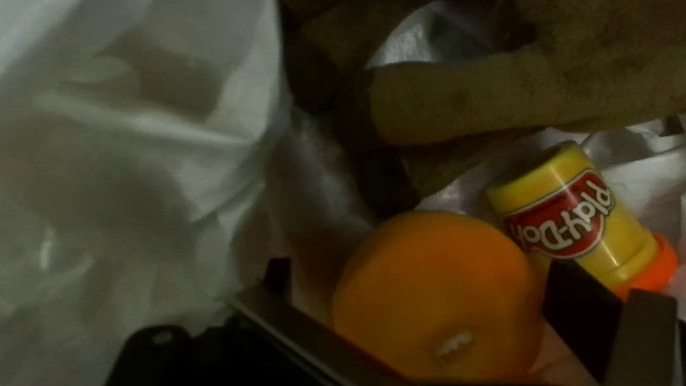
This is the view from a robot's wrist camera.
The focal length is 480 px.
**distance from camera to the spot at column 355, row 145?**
It's about 179 mm away.

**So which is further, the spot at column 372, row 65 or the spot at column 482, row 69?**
The spot at column 372, row 65 lies farther out.

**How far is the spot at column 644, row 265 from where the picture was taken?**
Depth: 173 mm.

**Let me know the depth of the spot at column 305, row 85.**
The spot at column 305, row 85 sits about 177 mm away.

